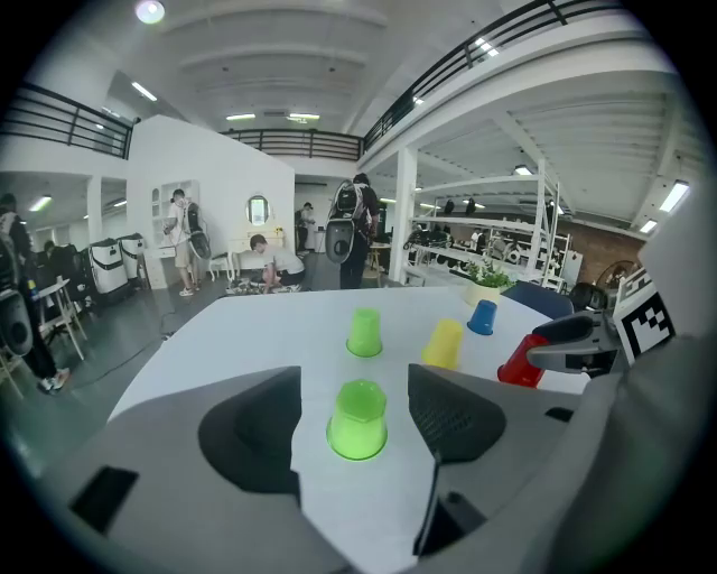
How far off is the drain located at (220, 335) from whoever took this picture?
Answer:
No drain in view, so I can't say.
Depth-wise, which is further back, pixel (345, 141) or pixel (326, 349)?
Answer:
pixel (345, 141)
What distance separates pixel (319, 302) from the camera?
Answer:
526 mm
